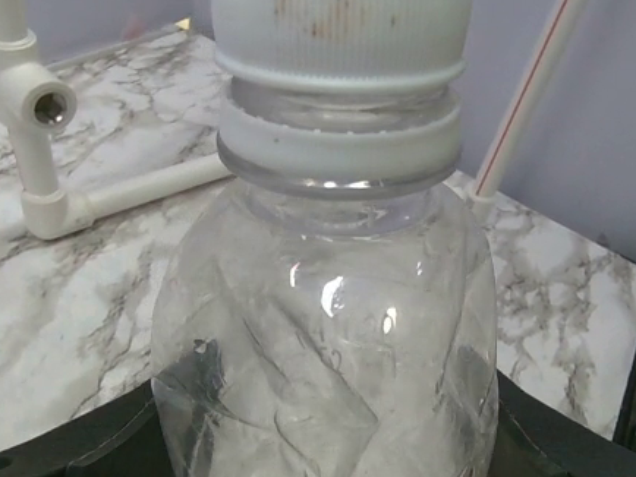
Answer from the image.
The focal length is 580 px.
Operator: I want to know how far the spot at pixel (56, 158) is from the camera. Reply in plain English.
Robot: Looks like 59.2cm.
Operator: Give the depth of the spot at pixel (387, 350) relative to the camera. Reply in plain English.
Robot: Approximately 7.0cm.
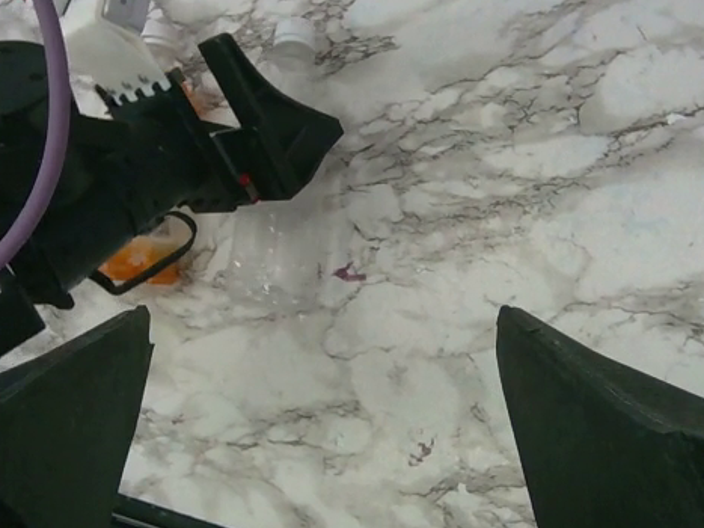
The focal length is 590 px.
Operator: I want to know how far the spot at pixel (143, 506) is from the camera. Reply in plain English.
Robot: Looks like 51.7cm.
Operator: Give the depth of the spot at pixel (317, 38) relative to the camera. Reply in plain English.
Robot: Approximately 46.1cm.
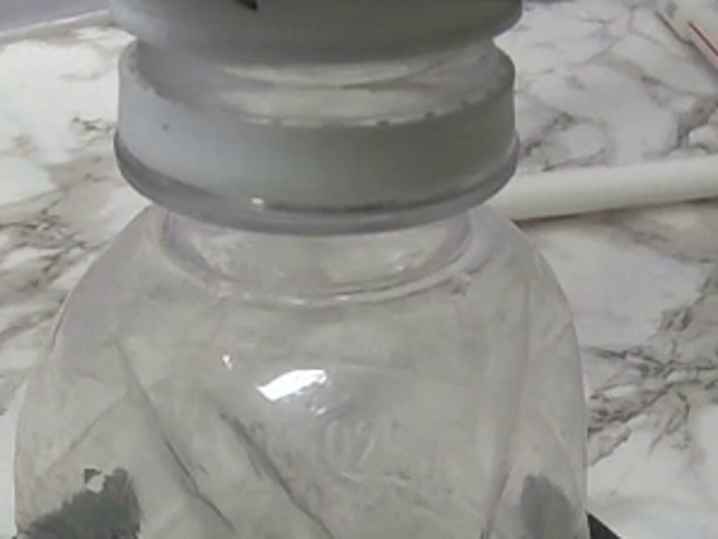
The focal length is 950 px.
Operator: I want to know how far the spot at pixel (697, 462) is from the camera. Reply in plain English.
Robot: Looks like 45.4cm.
Operator: Give the depth of the spot at pixel (68, 281) relative to the camera. Reply in plain English.
Robot: Approximately 46.4cm.
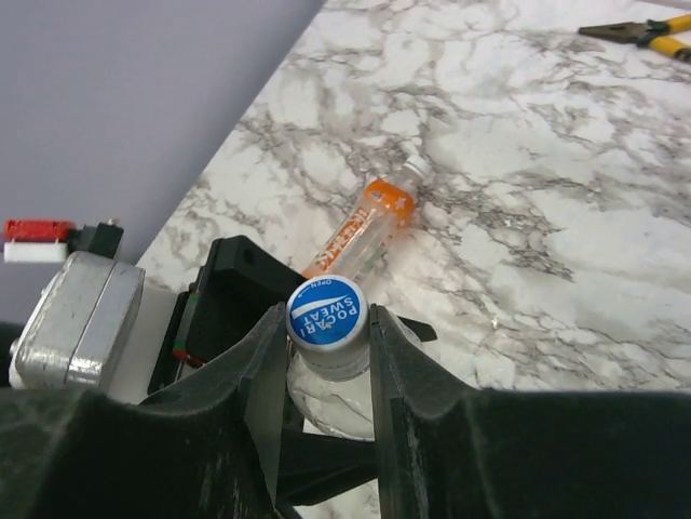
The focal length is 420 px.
Operator: I want to know how far the spot at pixel (395, 292) is from the camera. Reply in plain English.
Robot: Looks like 50.1cm.
Operator: Give the depth of the spot at pixel (514, 227) relative to the camera. Reply in plain English.
Robot: Approximately 46.8cm.
